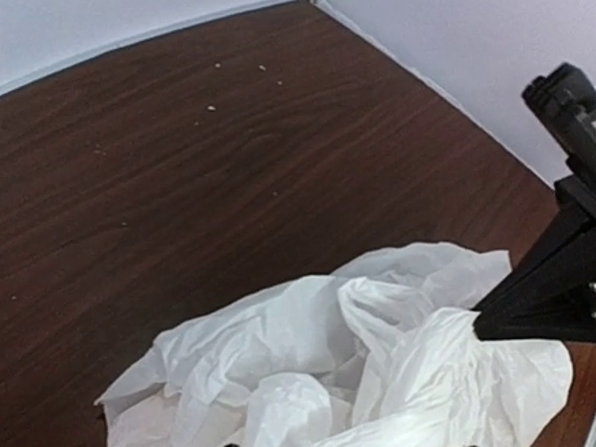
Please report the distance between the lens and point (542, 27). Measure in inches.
21.3 in.
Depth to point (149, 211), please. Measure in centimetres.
40.0 cm.
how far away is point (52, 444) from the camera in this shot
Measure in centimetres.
26.5 cm.
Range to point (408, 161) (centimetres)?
53.5 cm.
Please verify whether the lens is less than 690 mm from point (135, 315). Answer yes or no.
Yes.
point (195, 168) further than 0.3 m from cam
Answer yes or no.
Yes.
